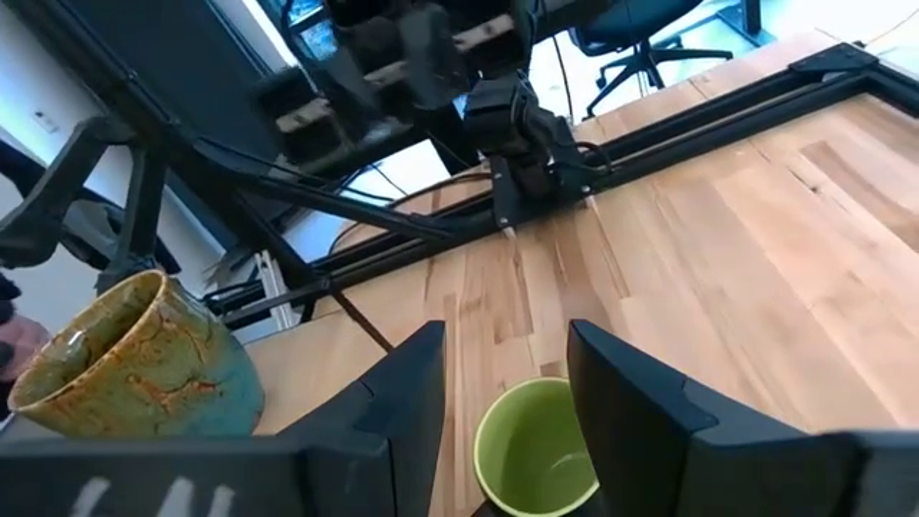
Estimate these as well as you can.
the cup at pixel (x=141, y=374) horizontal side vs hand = left
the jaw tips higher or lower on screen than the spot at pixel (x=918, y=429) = higher
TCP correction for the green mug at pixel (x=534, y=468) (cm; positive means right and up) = [4, -21]
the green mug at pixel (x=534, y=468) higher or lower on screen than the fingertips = lower
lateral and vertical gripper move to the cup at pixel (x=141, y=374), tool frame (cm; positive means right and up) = [-19, -9]
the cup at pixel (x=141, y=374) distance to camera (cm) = 25
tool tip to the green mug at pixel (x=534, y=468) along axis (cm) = 17
